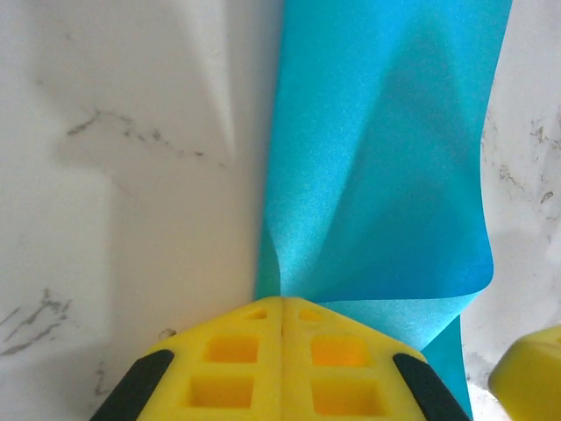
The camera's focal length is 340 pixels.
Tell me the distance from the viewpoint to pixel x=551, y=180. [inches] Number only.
7.1
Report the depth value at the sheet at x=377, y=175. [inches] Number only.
3.9
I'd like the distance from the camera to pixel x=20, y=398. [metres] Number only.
0.063
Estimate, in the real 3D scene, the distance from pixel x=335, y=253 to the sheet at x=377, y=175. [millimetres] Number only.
26
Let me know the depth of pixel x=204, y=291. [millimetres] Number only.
79
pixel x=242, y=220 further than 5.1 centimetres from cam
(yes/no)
yes
